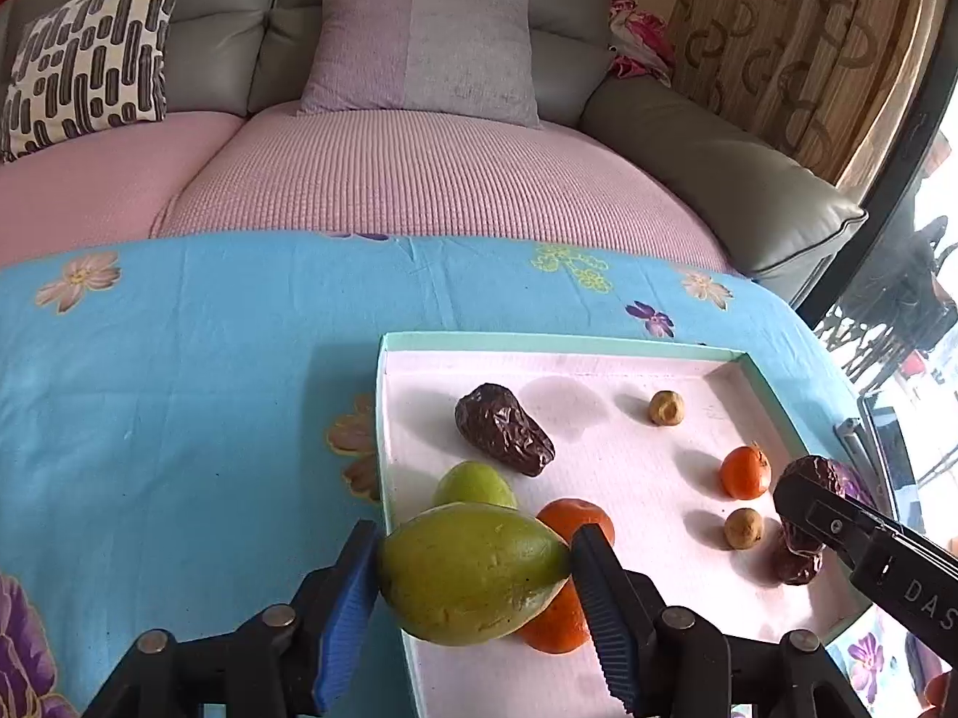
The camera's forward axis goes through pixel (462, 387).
Question: Determine the 3D coordinates of the dark date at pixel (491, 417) in the camera frame, defined as x right, y down, z forward, and express them in cm.
Answer: (0.9, 0.2, 21.9)

